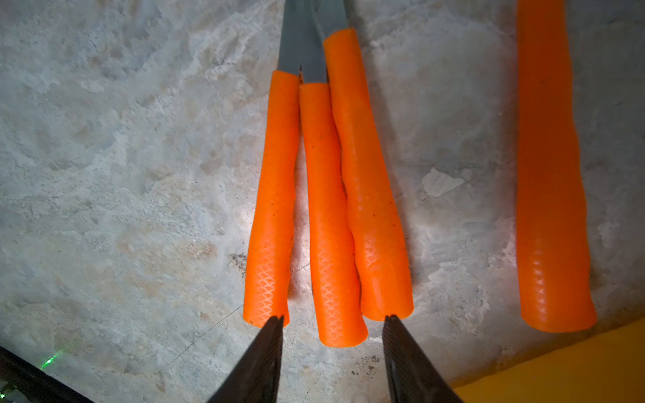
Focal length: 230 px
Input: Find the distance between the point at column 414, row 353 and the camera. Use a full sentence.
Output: The depth of the point at column 414, row 353 is 7.2 centimeters.
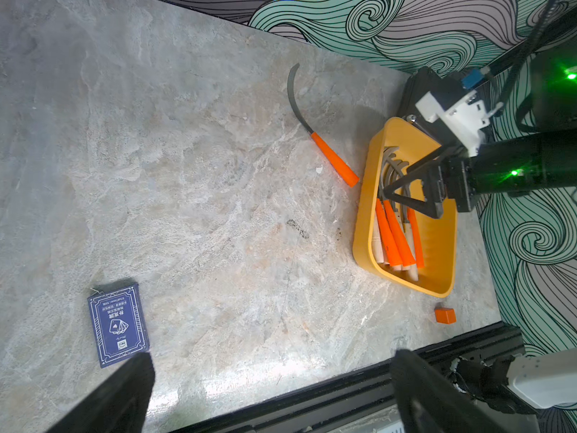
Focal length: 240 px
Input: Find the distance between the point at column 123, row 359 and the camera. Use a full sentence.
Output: The depth of the point at column 123, row 359 is 31.5 centimeters.
